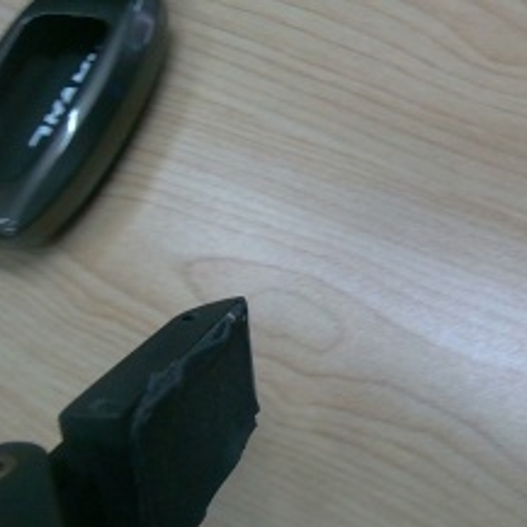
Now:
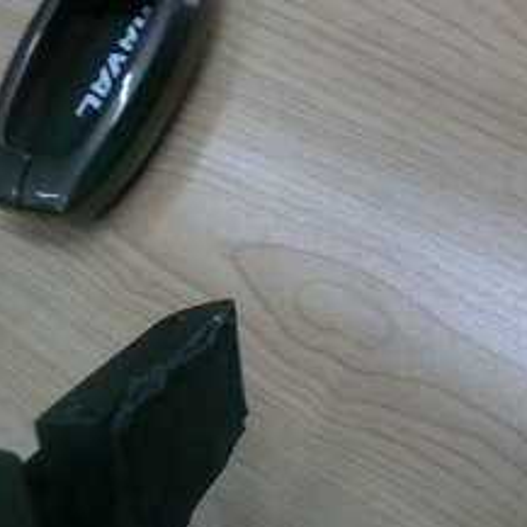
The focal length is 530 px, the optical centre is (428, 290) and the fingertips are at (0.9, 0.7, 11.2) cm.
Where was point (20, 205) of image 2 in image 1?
out of view
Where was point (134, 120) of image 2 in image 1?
[84, 145]
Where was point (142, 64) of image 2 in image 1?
[92, 93]
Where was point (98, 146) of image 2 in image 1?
[48, 171]
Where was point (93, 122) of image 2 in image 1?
[43, 148]
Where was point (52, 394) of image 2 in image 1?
[1, 416]
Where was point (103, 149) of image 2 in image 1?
[53, 173]
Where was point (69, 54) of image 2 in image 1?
[25, 92]
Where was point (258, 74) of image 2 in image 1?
[209, 100]
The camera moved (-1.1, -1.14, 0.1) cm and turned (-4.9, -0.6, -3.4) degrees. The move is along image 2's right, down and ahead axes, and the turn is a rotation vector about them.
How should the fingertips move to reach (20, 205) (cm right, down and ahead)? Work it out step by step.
Match in image 1: out of view, so can't triangulate
Depth ≈ 12.5 cm
Right of the camera = (x - centre x) * depth / focal length = (20 - 428) * 12.5 / 530 = -9.6 cm
Down from the camera = (y - centre y) * depth / focal length = (205 - 290) * 12.5 / 530 = -2.0 cm
From the fingertips = (right, down, depth) - fingertips = (-9.6, -2.0, 12.5) - (0.9, 0.7, 11.2) = (-10.5, -2.7, 1.3) cm
Between the fingers? no
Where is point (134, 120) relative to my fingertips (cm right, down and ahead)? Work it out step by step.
Match in image 1: (84, 145)
Lens distortion: small
With the camera's turn undone = (84, 145) rotated by (4.9, 0.6, 3.4) degrees = (93, 75)
Parallax in y = 75 - 120 = -45 px
Pixels from centre = 75 - 290 = -215 px
Depth = (focal length * move down - pixels from centre * move ahead) / parallax = (530 * (-1.14) - (-215) * 0.1) / (-45) = (-604.2 - (-21.5)) / (-45) = -582.7 / (-45) = 12.9 cm
Right of the camera = (x - centre x) * depth / focal length = (134 - 428) * 12.9 / 530 = -7.2 cm
Down from the camera = (y - centre y) * depth / focal length = (120 - 290) * 12.9 / 530 = -4.1 cm
From the fingertips = (right, down, depth) - fingertips = (-7.2, -4.1, 12.9) - (0.9, 0.7, 11.2) = (-8.1, -4.8, 1.7) cm
Between the fingers? no
